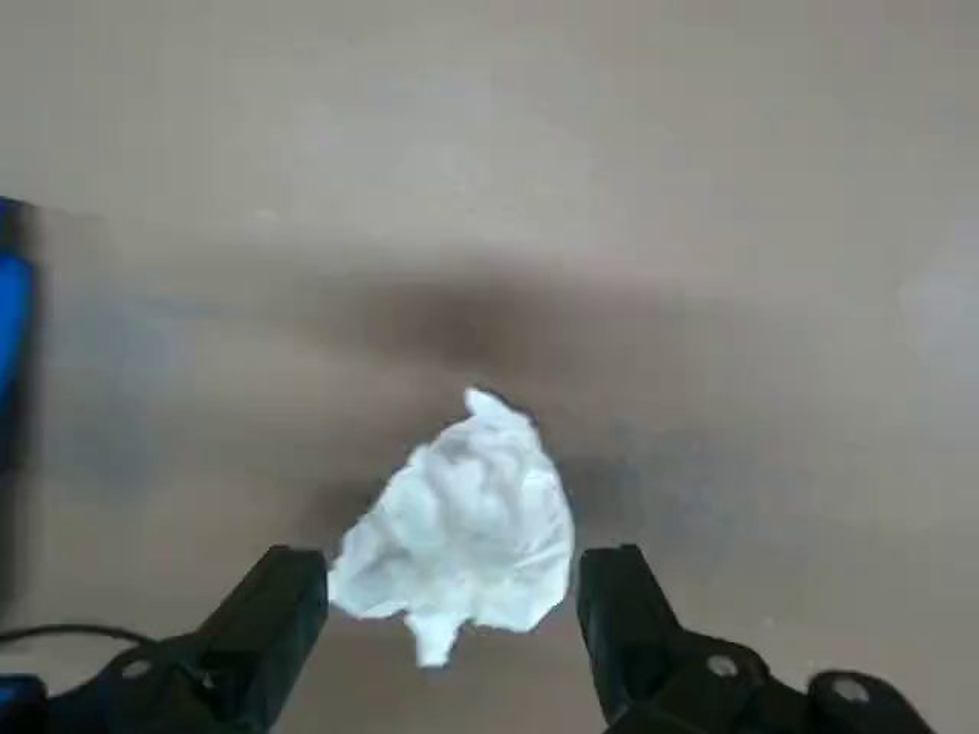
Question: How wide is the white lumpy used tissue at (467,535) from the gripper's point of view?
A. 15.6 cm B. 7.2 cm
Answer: B

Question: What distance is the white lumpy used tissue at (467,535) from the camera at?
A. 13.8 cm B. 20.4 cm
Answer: B

